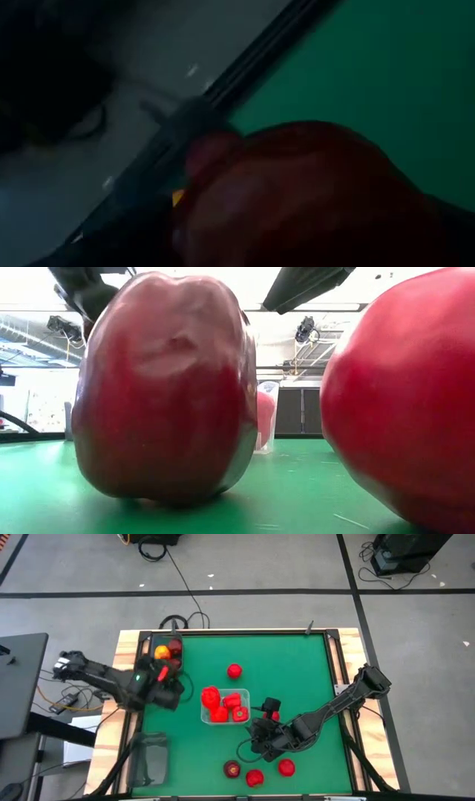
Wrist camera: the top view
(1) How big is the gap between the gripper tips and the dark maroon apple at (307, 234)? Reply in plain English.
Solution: Close to 3.7 cm.
